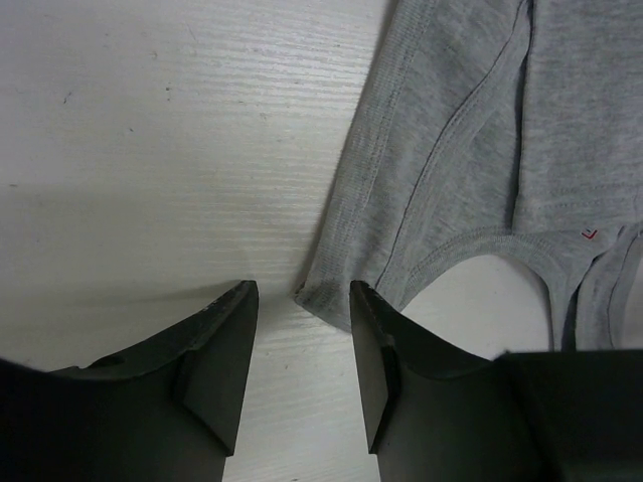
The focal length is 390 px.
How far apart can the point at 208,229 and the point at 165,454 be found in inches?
3.40

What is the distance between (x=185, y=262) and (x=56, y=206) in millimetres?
44

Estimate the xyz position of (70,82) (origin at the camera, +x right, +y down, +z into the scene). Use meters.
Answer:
(-0.076, -0.048, 0.117)

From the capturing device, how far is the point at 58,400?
42 mm

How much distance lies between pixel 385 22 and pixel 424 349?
0.128 m

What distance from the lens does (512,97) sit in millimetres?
181

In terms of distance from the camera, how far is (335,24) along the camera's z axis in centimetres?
14.3

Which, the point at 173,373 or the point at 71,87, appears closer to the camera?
the point at 173,373

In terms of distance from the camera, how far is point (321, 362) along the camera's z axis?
0.568ft

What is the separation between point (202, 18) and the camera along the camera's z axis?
12.7 centimetres

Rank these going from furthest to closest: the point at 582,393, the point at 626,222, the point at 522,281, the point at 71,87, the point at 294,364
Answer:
the point at 626,222
the point at 522,281
the point at 294,364
the point at 71,87
the point at 582,393

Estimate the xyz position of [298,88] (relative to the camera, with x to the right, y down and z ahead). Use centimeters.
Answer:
(-0.9, -5.6, 14.3)

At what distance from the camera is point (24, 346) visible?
0.417ft

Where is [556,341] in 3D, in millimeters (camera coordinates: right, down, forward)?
(139, 60, 232)

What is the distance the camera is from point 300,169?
15.0 cm

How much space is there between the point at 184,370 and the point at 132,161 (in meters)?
0.083

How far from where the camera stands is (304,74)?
5.63 inches

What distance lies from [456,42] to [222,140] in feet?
0.345

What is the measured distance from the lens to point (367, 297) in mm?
119

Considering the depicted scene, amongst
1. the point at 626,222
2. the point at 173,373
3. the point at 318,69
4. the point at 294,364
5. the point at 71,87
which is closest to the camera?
the point at 173,373

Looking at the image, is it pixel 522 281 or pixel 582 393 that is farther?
pixel 522 281

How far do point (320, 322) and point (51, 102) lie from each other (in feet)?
0.405
